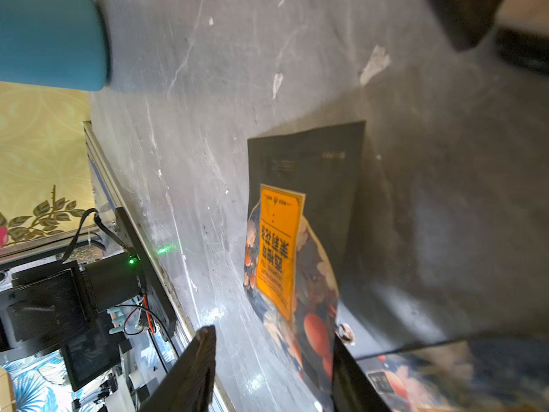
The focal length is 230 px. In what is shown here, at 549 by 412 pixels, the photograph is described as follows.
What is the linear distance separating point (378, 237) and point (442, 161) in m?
0.031

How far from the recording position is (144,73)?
0.201m

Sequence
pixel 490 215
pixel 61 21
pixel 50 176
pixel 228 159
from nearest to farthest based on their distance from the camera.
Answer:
pixel 490 215 < pixel 228 159 < pixel 61 21 < pixel 50 176

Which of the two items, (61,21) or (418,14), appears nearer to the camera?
(418,14)

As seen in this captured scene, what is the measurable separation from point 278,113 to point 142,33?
167 millimetres

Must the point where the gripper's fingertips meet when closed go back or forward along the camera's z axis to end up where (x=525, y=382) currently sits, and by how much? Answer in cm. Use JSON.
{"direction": "back", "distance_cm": 2.6}

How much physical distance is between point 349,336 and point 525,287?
6.4cm

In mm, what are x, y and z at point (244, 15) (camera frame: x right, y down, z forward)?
(-15, -84, 109)

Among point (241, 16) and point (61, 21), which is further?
point (61, 21)

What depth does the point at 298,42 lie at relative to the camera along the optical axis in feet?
0.306

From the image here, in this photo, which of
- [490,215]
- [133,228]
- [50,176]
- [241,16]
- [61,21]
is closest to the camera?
[490,215]

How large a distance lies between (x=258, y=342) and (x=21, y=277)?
0.254 m

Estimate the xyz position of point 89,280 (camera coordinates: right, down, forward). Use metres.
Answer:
(-0.224, 0.084, 0.267)

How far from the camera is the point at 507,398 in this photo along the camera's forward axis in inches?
2.85

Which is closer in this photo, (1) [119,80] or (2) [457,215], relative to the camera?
(2) [457,215]

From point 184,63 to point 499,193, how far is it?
0.566 feet

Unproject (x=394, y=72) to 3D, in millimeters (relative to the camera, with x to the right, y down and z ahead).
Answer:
(37, -38, 74)

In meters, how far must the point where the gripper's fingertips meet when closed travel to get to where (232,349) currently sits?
0.125

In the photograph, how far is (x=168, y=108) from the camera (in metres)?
0.183

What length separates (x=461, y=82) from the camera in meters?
0.065

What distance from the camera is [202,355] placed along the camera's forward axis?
80 millimetres

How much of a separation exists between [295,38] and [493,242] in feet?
0.304

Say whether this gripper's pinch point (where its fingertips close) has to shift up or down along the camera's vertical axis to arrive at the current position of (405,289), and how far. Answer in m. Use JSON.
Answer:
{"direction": "up", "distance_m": 0.023}

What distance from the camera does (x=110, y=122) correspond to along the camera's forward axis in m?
0.314

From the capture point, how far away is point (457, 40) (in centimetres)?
6.3

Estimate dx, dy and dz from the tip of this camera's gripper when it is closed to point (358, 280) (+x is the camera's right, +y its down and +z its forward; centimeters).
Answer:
(3.9, -2.2, 0.3)

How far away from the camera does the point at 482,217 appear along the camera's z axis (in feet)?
0.221
